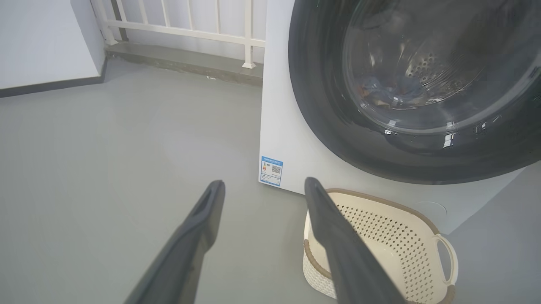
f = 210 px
The distance from the camera to the clothes is 0.441 m.
Edge to edge, the blue label sticker spans 0.067 m.
The estimated depth of the washing machine door from the camera is 0.419 m.
